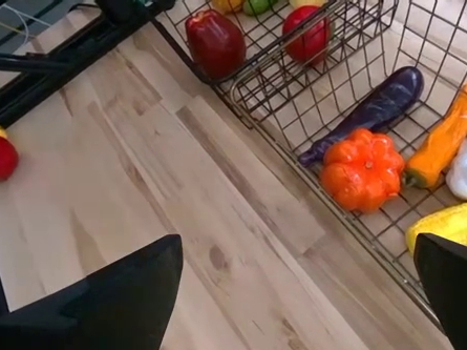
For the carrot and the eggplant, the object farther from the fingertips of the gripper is the eggplant.
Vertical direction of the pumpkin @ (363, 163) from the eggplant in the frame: down
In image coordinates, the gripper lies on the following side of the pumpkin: left.
